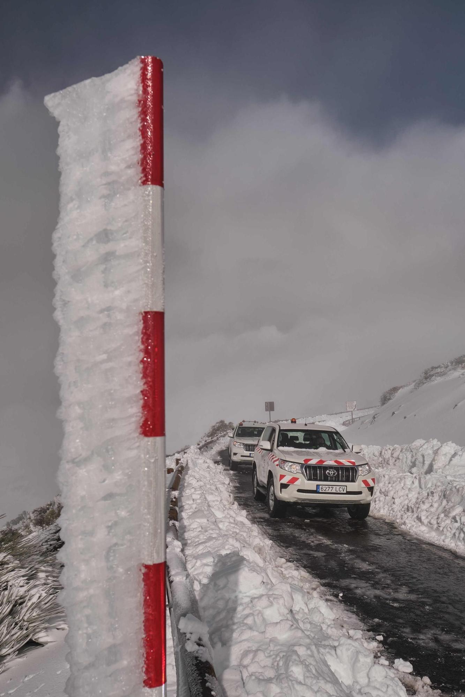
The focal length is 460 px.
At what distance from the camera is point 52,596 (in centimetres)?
343

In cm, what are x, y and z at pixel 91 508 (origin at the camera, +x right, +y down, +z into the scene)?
(-36, 41, 119)

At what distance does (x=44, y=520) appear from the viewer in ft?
37.2

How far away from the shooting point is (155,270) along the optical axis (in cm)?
123

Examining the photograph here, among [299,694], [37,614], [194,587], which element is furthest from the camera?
[194,587]

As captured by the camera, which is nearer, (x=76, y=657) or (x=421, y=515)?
(x=76, y=657)

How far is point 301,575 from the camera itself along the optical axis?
230 inches

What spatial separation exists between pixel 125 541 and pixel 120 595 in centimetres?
13

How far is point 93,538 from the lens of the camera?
3.88 ft

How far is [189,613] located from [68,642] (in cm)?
160

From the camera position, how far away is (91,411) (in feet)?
3.98

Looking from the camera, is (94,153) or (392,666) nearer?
(94,153)

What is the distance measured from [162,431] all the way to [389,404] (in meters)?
33.9

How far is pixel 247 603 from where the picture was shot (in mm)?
3861

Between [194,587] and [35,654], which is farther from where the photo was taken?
[194,587]

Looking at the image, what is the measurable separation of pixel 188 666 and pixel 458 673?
2882 millimetres

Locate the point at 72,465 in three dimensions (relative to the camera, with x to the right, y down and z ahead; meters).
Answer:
(-0.42, 0.31, 1.21)

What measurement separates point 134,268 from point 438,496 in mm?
9381

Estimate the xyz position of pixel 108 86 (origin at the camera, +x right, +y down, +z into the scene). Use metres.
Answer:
(-0.34, -0.72, 1.27)

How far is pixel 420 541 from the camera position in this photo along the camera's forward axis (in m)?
7.68

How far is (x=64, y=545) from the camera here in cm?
119

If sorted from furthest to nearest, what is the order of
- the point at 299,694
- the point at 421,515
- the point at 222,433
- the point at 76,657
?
the point at 222,433 → the point at 421,515 → the point at 299,694 → the point at 76,657

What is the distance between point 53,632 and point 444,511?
7.30 metres
